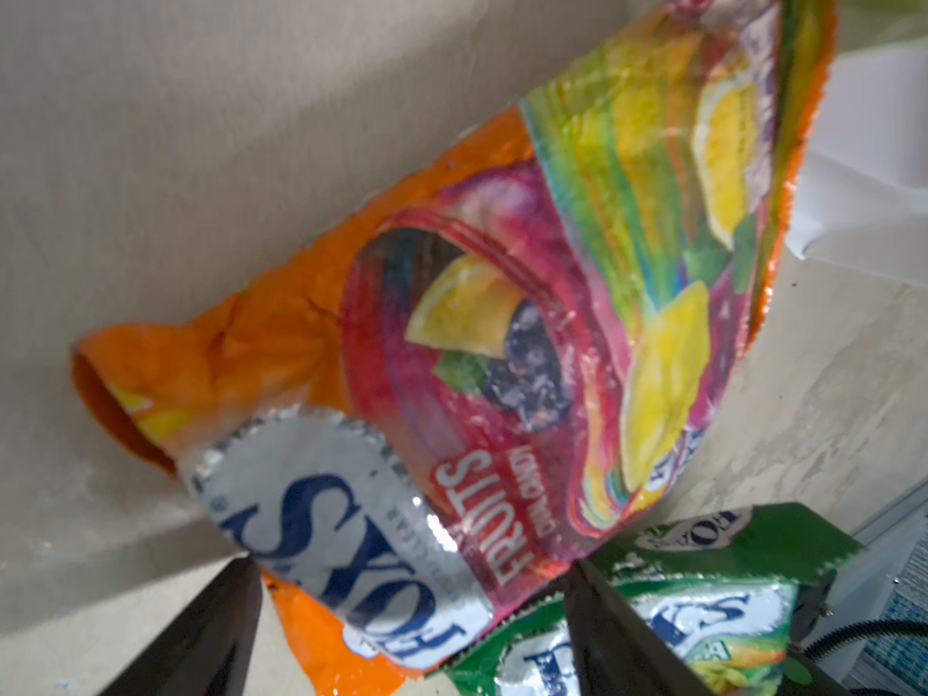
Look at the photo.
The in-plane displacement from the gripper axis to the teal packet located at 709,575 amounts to 0.094 m to the right and 0.030 m down.
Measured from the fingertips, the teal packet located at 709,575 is 0.101 m away.
